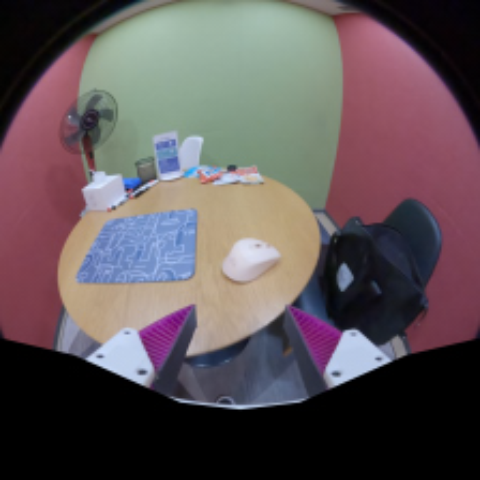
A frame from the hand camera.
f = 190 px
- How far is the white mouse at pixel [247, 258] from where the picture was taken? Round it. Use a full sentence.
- Looking through the camera, the white mouse at pixel [247, 258] is about 32 cm away.
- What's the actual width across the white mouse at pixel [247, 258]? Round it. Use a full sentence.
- The width across the white mouse at pixel [247, 258] works out to 9 cm.
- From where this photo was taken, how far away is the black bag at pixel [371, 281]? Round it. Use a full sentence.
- The camera sees the black bag at pixel [371, 281] at a depth of 38 cm.
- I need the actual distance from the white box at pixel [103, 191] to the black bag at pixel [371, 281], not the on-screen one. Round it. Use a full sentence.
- Going straight from the white box at pixel [103, 191] to the black bag at pixel [371, 281] covers 86 cm.
